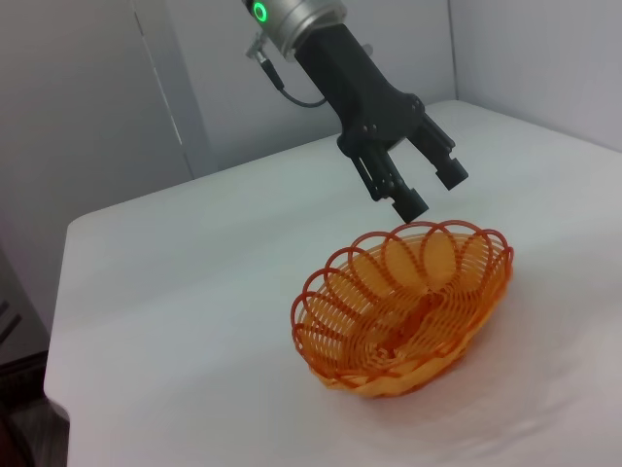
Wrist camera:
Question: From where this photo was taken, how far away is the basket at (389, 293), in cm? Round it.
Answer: 45 centimeters

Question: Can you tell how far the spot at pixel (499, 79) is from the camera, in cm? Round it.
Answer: 79 centimeters

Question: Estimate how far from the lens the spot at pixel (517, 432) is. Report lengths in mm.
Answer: 333 millimeters

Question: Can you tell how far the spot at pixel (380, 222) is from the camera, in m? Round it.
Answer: 0.60 meters

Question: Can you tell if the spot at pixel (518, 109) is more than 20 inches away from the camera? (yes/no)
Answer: yes

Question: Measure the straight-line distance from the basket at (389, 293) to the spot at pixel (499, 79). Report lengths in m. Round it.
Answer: 0.46 meters

